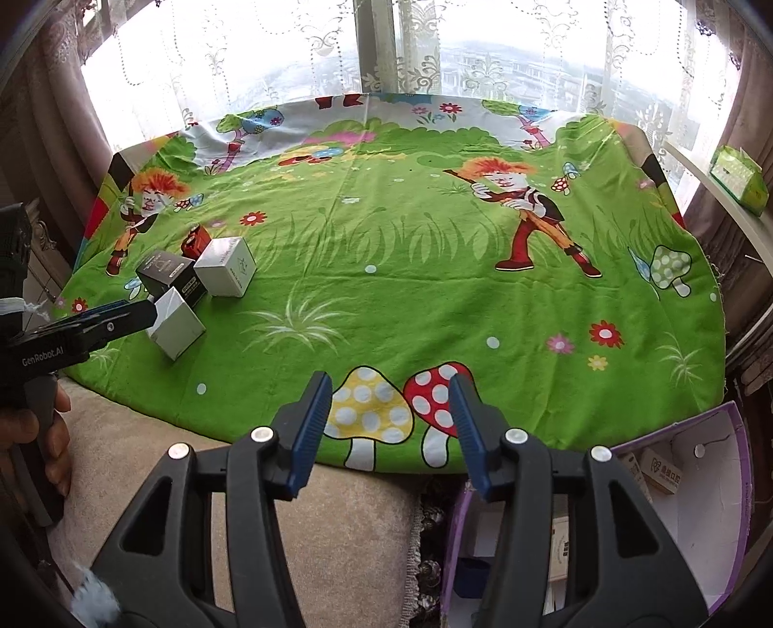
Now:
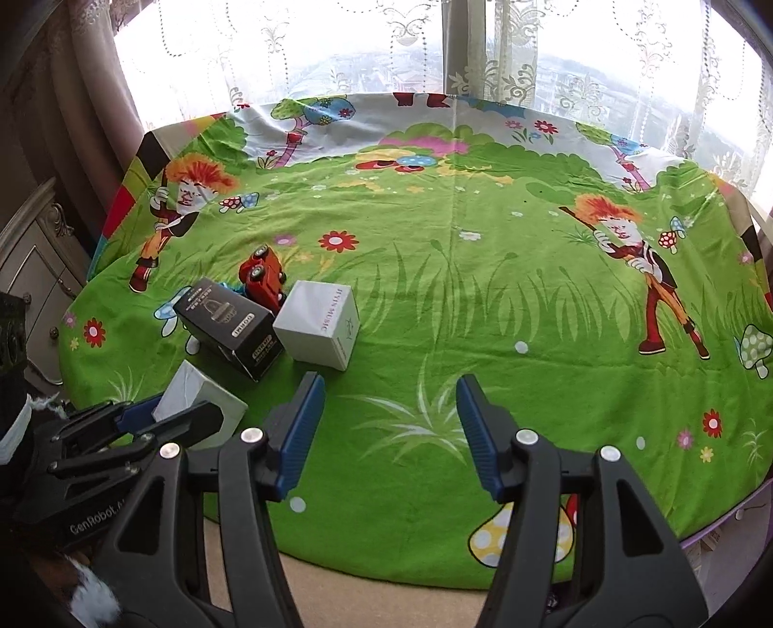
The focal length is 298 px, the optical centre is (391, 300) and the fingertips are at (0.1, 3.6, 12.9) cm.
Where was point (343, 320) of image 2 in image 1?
[236, 258]
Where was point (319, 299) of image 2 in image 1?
[222, 246]
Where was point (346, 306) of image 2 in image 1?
[238, 248]
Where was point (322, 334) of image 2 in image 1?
[219, 265]
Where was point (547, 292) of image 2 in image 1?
[405, 231]
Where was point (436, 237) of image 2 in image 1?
[323, 205]
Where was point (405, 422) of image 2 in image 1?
[275, 324]
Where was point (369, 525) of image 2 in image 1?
[243, 398]
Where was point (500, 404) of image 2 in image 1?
[346, 308]
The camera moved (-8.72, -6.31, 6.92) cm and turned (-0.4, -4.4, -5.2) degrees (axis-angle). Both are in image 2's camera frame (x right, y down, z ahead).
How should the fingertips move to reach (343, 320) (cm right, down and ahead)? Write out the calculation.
In image 1: (236, 258)
Lens distortion: too large to triangulate
Estimated depth ≈ 18.1 cm
Right of the camera = (x − centre x) × depth / focal length = (343 − 391) × 18.1 / 298 = -2.9 cm
Down from the camera = (y − centre y) × depth / focal length = (320 − 300) × 18.1 / 298 = 1.2 cm
From the fingertips = (right, down, depth) − fingertips = (-2.9, 1.2, 18.1) − (0.1, 3.6, 12.9) = (-3.0, -2.4, 5.2) cm
Would the fingertips close on that exact spot? no
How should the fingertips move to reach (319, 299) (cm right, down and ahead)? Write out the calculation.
In image 1: (222, 246)
Lens distortion: too large to triangulate
Estimated depth ≈ 18.1 cm
Right of the camera = (x − centre x) × depth / focal length = (319 − 391) × 18.1 / 298 = -4.4 cm
Down from the camera = (y − centre y) × depth / focal length = (299 − 300) × 18.1 / 298 = -0.1 cm
From the fingertips = (right, down, depth) − fingertips = (-4.4, -0.1, 18.1) − (0.1, 3.6, 12.9) = (-4.5, -3.7, 5.2) cm
Would the fingertips close on that exact spot? no
